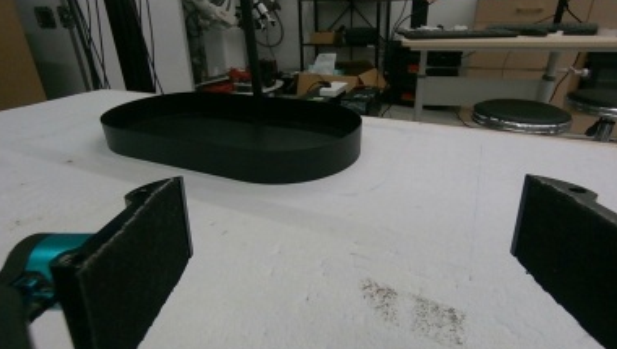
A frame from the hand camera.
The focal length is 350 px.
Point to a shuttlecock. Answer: This photo doesn't show any shuttlecock.
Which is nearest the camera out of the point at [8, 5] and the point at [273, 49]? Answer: Weighing the point at [8, 5] against the point at [273, 49] for camera distance, the nearer is the point at [8, 5].
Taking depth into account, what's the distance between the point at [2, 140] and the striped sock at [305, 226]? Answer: I can't see the striped sock here.
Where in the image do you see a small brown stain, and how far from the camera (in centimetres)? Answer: [416, 305], 17.1 centimeters
